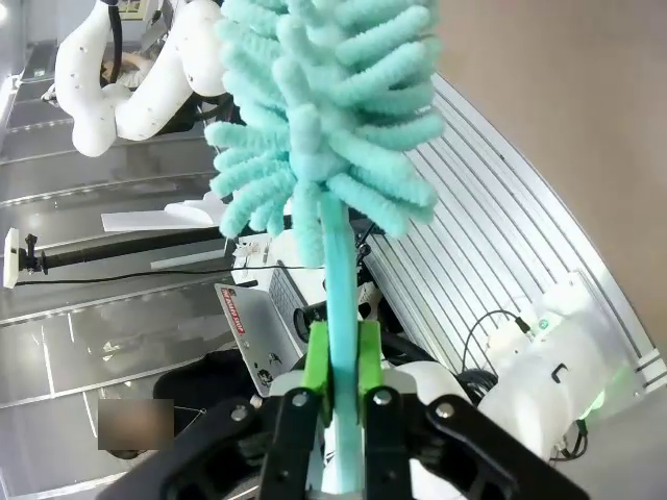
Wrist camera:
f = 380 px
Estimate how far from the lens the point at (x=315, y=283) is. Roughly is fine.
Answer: Approximately 37in.
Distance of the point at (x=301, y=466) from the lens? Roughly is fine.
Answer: Approximately 3in.
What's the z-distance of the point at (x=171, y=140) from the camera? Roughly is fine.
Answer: Approximately 151in.
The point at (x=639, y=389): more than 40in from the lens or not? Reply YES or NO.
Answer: NO.
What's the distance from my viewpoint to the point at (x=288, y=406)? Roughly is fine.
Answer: Approximately 4in.
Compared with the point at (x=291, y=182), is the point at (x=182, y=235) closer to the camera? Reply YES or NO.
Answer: NO.
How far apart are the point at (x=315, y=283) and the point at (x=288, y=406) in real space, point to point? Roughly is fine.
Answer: Approximately 33in.
